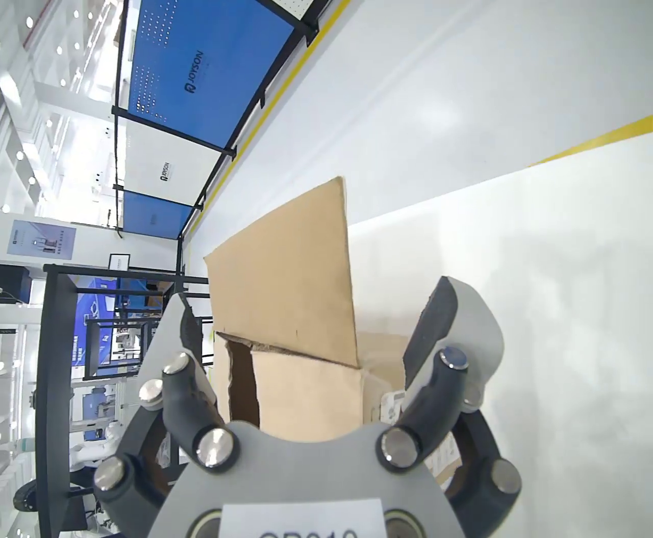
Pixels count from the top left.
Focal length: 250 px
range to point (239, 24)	156.5 cm.
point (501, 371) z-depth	21.8 cm.
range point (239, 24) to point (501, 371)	240.2 cm.
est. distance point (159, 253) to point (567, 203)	418.8 cm.
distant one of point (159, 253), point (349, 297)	Point (159, 253).
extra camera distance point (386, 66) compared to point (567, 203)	94.5 cm.
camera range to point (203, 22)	151.4 cm.
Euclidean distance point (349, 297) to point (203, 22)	237.2 cm.
